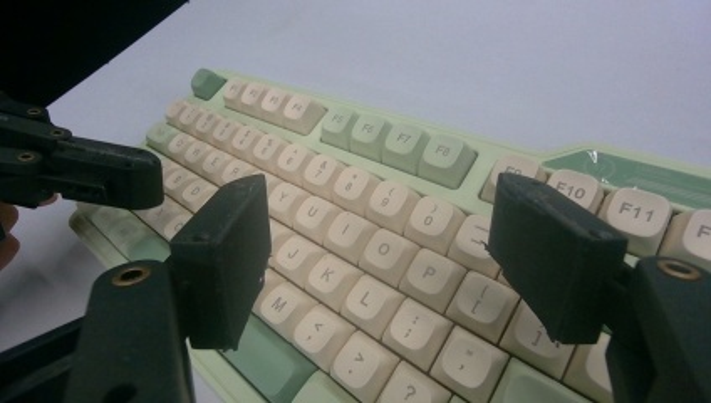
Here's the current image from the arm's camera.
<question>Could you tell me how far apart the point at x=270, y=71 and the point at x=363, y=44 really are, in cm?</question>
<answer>Approximately 7.7 cm.</answer>
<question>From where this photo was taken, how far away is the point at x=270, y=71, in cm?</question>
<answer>The point at x=270, y=71 sits about 29.2 cm away.</answer>
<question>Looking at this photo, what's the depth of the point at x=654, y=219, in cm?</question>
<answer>Its depth is about 10.5 cm.</answer>
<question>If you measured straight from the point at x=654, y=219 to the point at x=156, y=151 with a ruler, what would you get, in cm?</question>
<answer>approx 24.3 cm</answer>
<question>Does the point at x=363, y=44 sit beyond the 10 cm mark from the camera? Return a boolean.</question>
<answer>True</answer>
